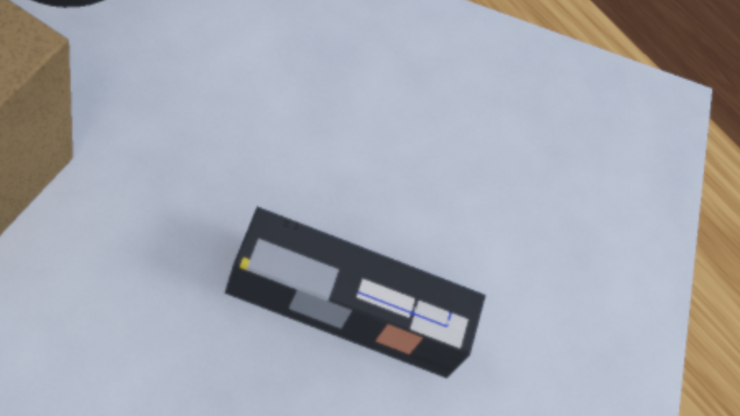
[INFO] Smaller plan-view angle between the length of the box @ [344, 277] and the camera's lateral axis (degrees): 17
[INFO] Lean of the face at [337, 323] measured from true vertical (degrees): 0
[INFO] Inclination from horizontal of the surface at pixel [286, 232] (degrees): 0
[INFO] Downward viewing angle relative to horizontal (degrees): 59
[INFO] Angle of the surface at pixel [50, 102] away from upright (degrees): 0
